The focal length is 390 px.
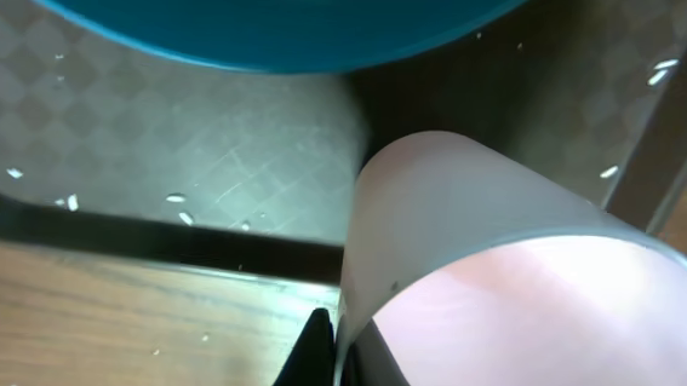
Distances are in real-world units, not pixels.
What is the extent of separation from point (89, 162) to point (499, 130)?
0.533ft

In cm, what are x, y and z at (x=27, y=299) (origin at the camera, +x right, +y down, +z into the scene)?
(-15.2, 5.1, 18.3)

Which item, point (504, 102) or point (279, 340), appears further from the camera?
point (279, 340)

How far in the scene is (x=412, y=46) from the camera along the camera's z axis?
9.3cm

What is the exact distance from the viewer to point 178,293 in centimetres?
18.5

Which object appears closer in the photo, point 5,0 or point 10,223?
point 5,0

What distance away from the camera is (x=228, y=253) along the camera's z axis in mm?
165

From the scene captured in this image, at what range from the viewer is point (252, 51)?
98mm

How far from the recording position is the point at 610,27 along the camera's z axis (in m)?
0.141

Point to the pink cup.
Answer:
[494, 282]

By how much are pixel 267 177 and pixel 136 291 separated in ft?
0.295

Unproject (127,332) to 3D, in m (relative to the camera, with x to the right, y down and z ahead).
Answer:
(-0.109, 0.070, 0.193)

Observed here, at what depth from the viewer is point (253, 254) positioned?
167 millimetres

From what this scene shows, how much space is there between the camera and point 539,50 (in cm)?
14.3

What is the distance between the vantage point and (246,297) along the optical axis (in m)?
0.188

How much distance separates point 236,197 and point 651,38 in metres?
0.165

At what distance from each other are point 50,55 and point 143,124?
38 millimetres

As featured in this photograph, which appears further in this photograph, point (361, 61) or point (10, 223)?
point (10, 223)
